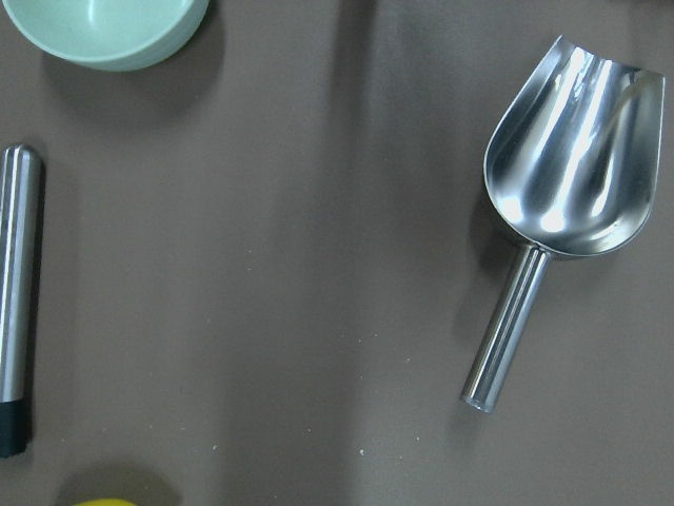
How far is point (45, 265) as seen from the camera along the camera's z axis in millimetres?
342

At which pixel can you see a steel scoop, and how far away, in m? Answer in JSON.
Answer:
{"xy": [562, 179], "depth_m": 0.289}

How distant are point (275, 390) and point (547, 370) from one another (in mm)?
175

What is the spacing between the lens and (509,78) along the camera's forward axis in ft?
1.059

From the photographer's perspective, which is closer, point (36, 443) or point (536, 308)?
point (536, 308)

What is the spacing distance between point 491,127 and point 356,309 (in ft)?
0.491

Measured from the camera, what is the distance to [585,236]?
273mm

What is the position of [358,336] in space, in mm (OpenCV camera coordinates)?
(13, 56, 320)

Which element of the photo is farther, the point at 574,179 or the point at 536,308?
the point at 536,308

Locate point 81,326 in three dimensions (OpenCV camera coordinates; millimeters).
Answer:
(-178, 52, 337)

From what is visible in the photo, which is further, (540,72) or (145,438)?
(145,438)

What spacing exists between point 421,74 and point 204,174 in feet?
0.533

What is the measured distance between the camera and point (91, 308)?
337 millimetres

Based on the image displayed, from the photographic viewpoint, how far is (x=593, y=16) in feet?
1.051

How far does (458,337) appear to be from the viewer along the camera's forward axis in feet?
1.031

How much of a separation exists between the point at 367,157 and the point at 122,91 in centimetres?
18.0

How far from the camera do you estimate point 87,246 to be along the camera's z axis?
0.340m

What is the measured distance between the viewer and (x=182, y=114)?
34.0 centimetres
